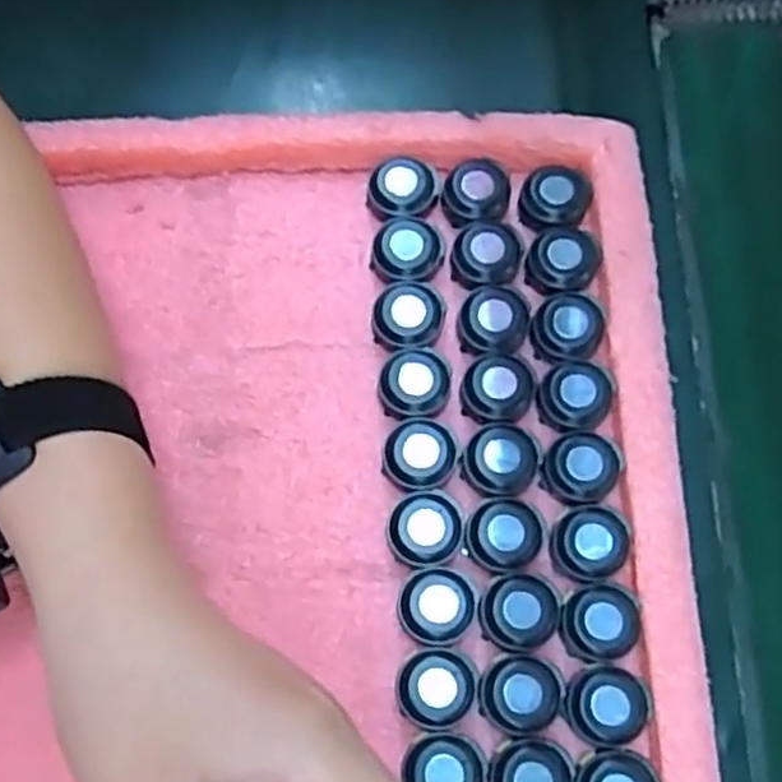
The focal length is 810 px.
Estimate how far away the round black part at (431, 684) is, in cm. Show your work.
Endpoints: (396, 689), (475, 689)
Actual size: about 3.0 cm
Size in pixels = 475 - 396 = 79 px
Distance = focal length * actual size / size in pixels = 810 * 3.0 / 79 = 30.8 cm
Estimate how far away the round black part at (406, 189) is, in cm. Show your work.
Endpoints: (367, 195), (437, 195)
Actual size: about 3.1 cm
Size in pixels = 437 - 367 = 70 px
Distance = focal length * actual size / size in pixels = 810 * 3.1 / 70 = 35.9 cm
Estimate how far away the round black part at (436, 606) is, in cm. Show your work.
Endpoints: (398, 606), (475, 606)
Actual size: about 2.9 cm
Size in pixels = 475 - 398 = 77 px
Distance = focal length * actual size / size in pixels = 810 * 2.9 / 77 = 30.5 cm
